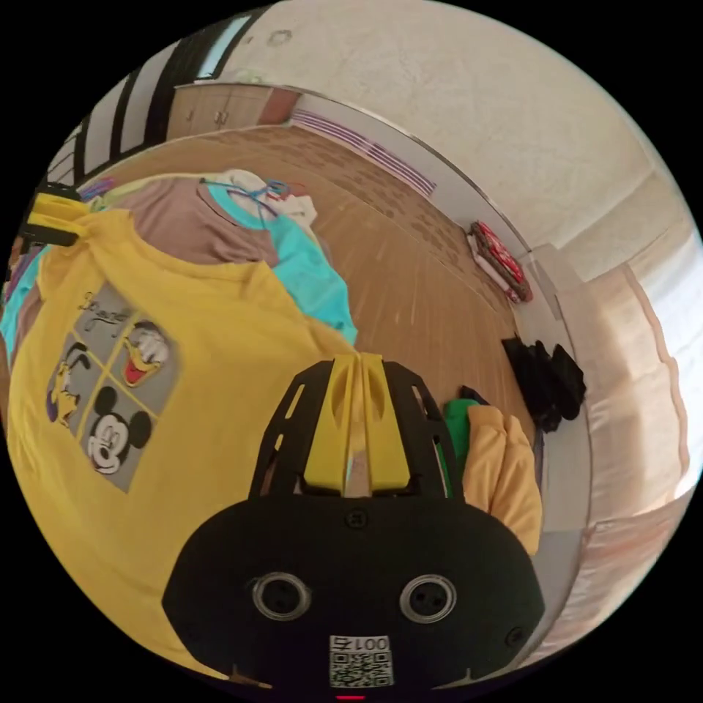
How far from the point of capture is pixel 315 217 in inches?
17.85

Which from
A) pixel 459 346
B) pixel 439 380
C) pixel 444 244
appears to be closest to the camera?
pixel 439 380

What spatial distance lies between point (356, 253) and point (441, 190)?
1.315m

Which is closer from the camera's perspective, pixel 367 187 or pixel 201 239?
pixel 201 239

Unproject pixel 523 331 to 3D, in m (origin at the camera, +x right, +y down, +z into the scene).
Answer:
(1.053, -0.162, 1.022)

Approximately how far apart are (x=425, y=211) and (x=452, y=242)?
0.251m

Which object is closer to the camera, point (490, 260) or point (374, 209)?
point (374, 209)

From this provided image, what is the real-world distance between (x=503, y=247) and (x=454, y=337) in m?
1.151

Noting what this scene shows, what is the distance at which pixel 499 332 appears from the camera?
0.761 meters

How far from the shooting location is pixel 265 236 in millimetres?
286

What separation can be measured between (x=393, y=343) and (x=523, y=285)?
1363 mm

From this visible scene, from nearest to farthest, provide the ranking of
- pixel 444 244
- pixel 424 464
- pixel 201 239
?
pixel 424 464
pixel 201 239
pixel 444 244

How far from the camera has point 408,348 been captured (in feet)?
1.372

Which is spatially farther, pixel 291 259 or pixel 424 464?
pixel 291 259

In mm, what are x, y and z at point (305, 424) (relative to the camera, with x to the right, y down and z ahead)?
(-19, 26, 75)

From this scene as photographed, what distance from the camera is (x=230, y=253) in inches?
9.62

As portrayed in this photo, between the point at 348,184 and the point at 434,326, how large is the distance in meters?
0.678

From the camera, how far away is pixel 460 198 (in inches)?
44.45

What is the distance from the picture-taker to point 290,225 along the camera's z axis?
323 millimetres

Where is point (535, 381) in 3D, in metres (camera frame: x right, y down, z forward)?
(0.731, 0.099, 0.634)

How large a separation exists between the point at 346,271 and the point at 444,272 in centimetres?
46.4

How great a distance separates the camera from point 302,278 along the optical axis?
29.1cm

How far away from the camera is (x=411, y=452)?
0.066 metres
